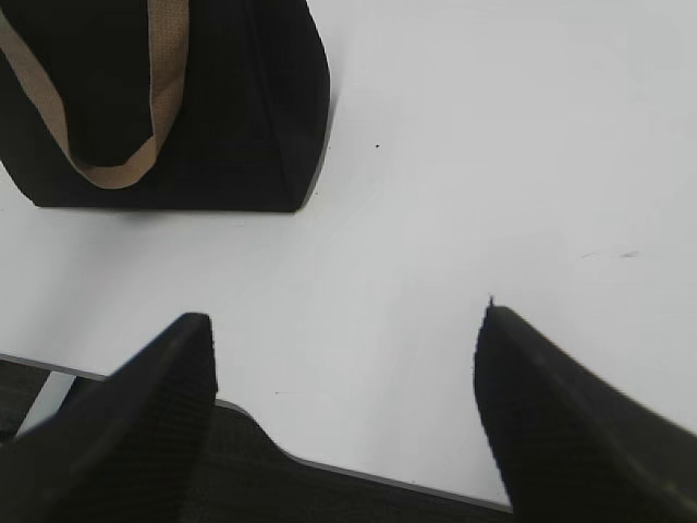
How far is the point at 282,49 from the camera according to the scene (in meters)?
0.390

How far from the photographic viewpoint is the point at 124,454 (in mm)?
76

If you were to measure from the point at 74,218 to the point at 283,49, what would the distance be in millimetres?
241

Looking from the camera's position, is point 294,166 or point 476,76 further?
point 476,76

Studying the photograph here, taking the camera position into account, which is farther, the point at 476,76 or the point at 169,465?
the point at 476,76

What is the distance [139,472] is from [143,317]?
13.71 inches

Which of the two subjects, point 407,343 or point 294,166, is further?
point 294,166

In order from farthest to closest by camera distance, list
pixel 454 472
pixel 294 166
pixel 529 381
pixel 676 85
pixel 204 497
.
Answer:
pixel 204 497, pixel 676 85, pixel 294 166, pixel 454 472, pixel 529 381

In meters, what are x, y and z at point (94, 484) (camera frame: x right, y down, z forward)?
(-0.032, 0.030, 0.067)

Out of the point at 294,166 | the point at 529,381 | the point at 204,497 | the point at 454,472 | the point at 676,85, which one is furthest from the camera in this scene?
the point at 204,497

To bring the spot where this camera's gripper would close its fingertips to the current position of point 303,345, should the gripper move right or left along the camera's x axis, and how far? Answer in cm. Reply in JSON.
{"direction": "left", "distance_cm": 3.2}

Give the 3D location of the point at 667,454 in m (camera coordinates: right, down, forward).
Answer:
(0.039, 0.026, 0.067)

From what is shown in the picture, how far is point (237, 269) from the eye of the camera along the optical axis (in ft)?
1.377

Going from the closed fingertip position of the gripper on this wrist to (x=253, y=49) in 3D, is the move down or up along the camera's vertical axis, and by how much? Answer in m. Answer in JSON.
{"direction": "up", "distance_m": 0.151}

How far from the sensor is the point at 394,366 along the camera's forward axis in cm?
36.0

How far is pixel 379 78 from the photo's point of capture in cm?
52.7

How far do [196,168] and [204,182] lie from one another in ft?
0.046

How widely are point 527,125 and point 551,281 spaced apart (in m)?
0.157

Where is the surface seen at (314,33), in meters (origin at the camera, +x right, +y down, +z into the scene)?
(-0.031, -0.178, 0.458)

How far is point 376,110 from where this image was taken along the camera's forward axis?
503mm

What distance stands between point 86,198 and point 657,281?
1.480ft

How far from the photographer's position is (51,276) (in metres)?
0.440

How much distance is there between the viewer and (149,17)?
33.9 cm

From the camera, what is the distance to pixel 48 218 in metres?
0.477

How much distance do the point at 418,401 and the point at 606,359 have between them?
0.123 m

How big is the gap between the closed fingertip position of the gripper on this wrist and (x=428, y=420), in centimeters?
23.9

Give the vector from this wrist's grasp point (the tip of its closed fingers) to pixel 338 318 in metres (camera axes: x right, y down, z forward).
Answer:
(-0.008, 0.030, 0.264)
